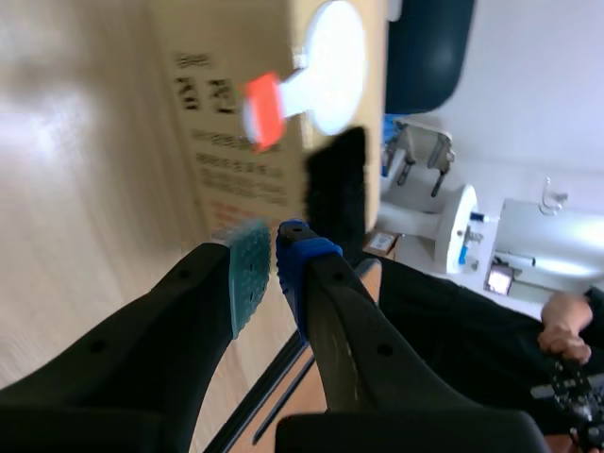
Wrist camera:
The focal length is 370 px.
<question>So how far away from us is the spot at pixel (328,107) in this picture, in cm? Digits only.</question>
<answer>21</answer>
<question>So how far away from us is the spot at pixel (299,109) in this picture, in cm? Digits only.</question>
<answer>19</answer>
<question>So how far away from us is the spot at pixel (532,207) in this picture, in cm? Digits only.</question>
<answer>233</answer>
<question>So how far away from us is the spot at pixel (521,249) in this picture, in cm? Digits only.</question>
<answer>281</answer>
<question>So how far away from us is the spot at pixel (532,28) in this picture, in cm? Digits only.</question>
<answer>133</answer>
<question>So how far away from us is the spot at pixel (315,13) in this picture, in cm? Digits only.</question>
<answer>18</answer>
